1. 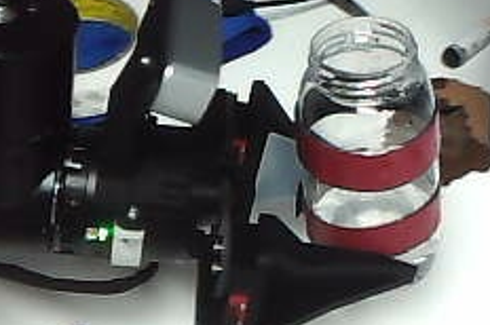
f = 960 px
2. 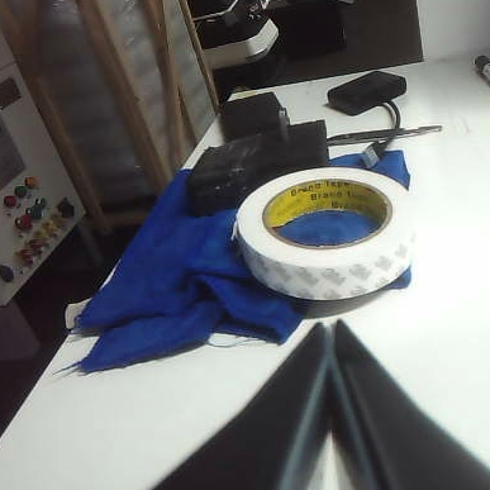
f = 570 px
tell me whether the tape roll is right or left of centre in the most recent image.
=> right
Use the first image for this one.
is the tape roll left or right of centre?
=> left
